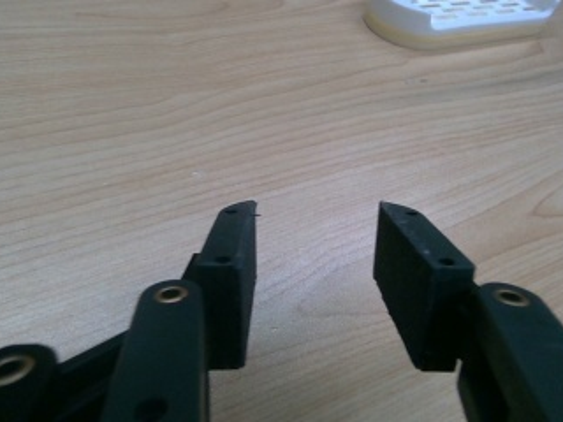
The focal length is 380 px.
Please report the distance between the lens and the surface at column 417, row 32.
roughly 10.1 inches

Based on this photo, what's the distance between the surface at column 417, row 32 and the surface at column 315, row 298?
roughly 8.2 inches

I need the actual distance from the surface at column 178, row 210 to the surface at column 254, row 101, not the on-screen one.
roughly 3.2 inches

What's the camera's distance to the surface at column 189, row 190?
roughly 6.5 inches

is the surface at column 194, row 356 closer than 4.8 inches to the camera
yes

